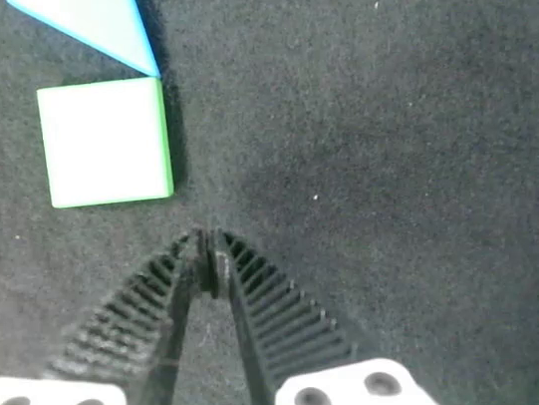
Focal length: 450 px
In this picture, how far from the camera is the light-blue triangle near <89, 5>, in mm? 128 mm
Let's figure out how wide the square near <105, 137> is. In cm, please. 3.6 cm
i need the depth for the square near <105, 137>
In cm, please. 13.2 cm
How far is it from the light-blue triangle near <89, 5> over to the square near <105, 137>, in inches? 1.5 in
